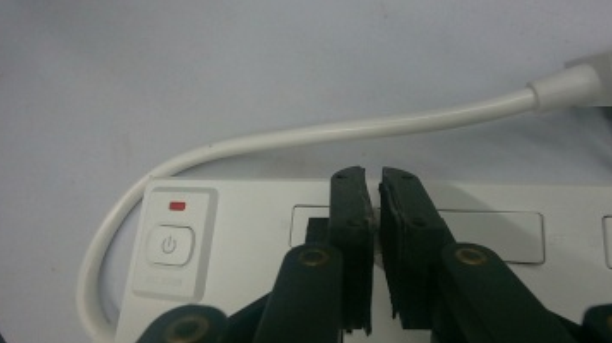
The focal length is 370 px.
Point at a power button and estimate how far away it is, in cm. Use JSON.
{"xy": [168, 239], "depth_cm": 13.1}
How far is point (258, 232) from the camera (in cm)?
12.5
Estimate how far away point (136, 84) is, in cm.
19.0
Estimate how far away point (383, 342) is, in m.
0.105
